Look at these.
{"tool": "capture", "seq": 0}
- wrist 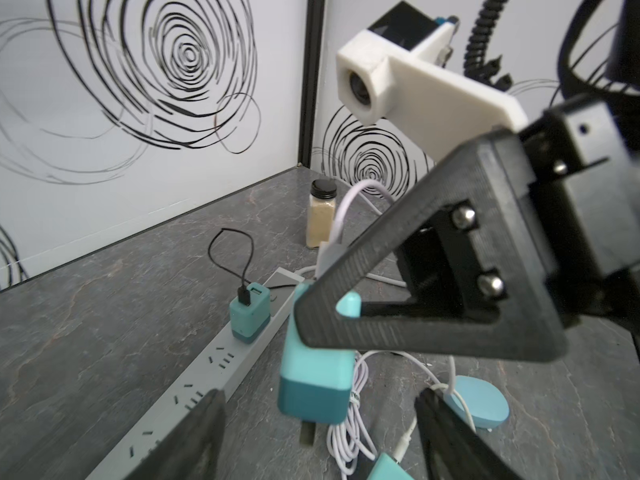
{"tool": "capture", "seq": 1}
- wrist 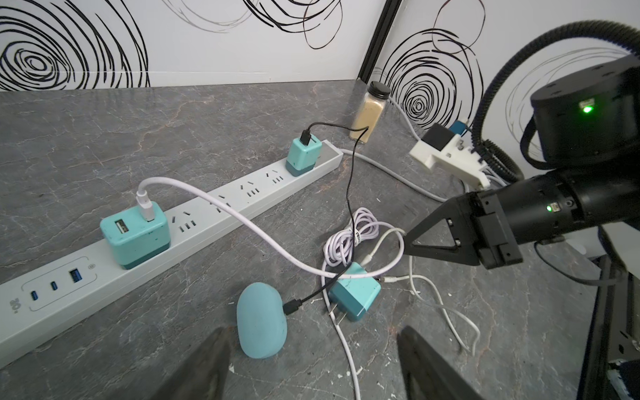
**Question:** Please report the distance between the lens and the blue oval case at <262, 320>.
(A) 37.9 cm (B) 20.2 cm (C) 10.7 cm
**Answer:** B

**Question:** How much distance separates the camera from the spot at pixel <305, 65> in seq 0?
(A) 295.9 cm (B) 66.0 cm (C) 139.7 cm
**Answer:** B

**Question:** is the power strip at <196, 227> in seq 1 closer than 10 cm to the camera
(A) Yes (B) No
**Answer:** B

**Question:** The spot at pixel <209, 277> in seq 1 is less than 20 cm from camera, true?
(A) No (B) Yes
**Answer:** A

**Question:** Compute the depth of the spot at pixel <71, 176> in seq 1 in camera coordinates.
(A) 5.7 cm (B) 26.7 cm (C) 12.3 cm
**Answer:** B

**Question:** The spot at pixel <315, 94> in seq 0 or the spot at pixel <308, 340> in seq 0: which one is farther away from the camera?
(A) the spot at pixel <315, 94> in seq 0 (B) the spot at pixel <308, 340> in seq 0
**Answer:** A

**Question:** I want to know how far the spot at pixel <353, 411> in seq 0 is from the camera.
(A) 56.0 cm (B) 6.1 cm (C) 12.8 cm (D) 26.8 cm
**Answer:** D

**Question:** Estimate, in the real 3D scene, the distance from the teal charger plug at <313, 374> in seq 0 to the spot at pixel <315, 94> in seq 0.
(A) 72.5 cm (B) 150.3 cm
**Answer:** A

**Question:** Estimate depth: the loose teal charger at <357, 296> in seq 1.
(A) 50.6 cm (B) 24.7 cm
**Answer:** B

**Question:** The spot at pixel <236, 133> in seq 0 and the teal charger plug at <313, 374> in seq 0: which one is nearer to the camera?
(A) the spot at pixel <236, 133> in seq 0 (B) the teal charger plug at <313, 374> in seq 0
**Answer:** B

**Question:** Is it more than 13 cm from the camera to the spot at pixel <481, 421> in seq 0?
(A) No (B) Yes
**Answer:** B

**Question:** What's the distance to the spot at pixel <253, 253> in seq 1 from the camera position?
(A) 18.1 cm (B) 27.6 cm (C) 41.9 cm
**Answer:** B

